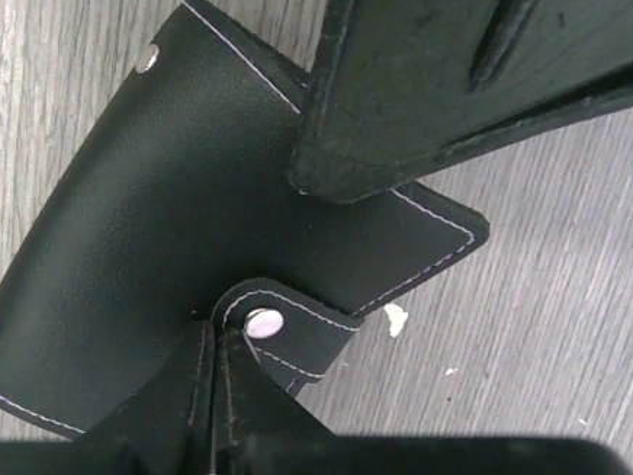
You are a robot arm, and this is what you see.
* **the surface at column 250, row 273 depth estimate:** 138 mm.
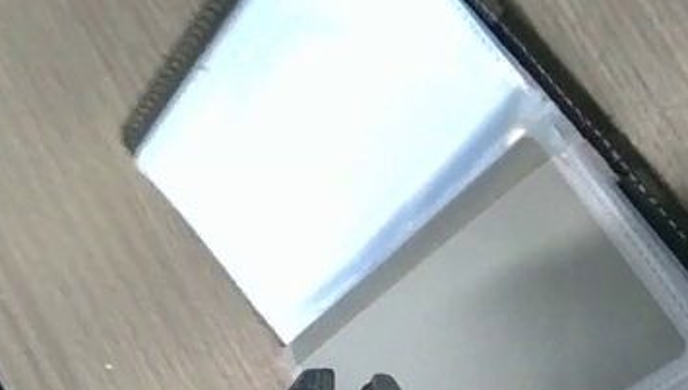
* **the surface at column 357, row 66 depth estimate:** 194 mm.
